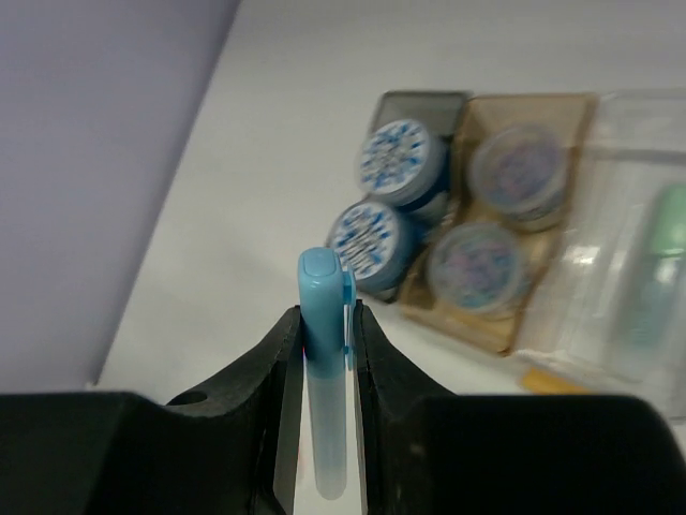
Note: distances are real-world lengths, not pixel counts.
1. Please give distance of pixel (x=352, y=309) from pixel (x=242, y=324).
~37.4 cm.
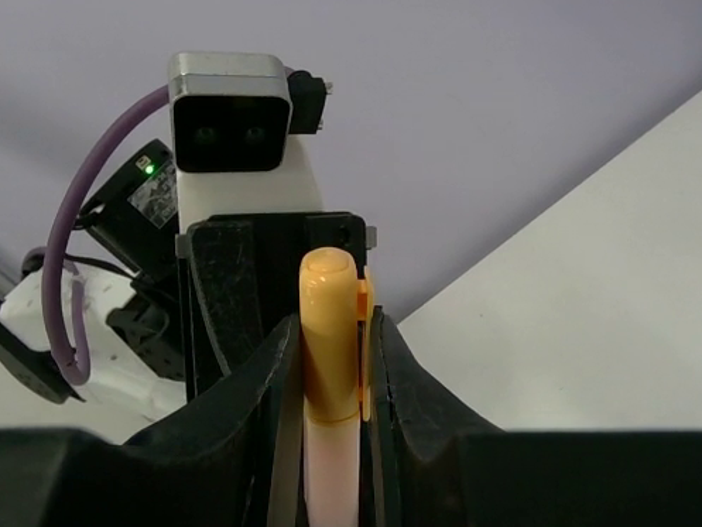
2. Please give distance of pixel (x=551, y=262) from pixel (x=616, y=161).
~14.7 cm.
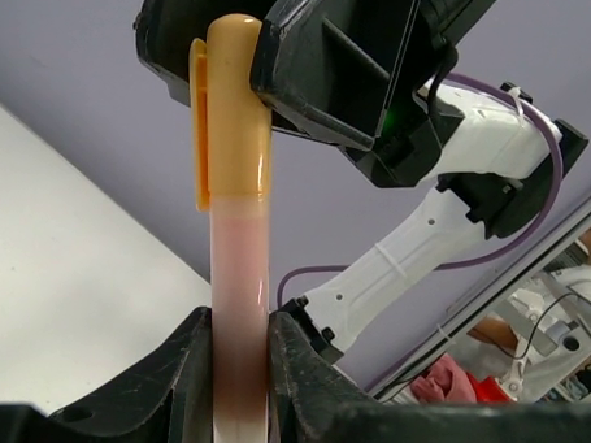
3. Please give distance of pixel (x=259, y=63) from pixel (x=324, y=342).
~43.8 cm.
